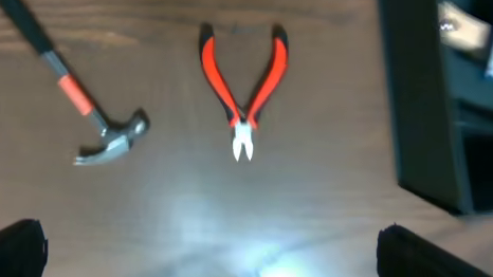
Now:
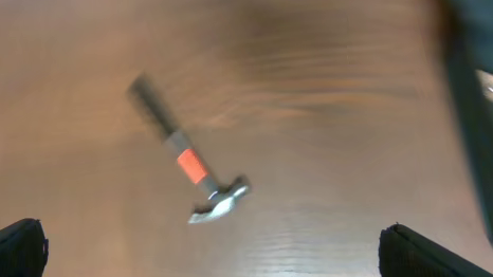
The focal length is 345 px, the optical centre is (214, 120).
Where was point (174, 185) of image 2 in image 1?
[51, 123]
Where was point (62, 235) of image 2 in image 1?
out of view
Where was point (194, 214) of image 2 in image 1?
[79, 155]
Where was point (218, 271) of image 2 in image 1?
[113, 221]
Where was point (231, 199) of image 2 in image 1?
[125, 138]
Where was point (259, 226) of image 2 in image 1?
[161, 169]
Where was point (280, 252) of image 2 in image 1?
[186, 196]
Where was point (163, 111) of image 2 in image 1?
[30, 24]
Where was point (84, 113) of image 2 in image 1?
out of view
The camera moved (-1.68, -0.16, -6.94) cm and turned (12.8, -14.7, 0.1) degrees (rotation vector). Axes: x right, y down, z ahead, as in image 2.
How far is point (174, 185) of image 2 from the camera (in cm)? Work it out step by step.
Match in image 1: (51, 123)
Lens distortion: small
Without the rotation = (51, 123) rotated by (-12.8, 14.7, -0.1) degrees = (147, 199)
Disparity in x = 147 - 174 = -27 px
Pixels from centre = 147 - 214 = -67 px
Depth = (focal length * move right - pixels from centre * move ahead) / disparity = (345 * (-1.68) - (-67) * (-6.94)) / (-27) = (-579.6 - 464.98) / (-27) = -1044.58 / (-27) = 38.7 cm
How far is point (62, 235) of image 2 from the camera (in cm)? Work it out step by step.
Match in image 1: out of view, so can't triangulate
Depth ≈ 40.9 cm
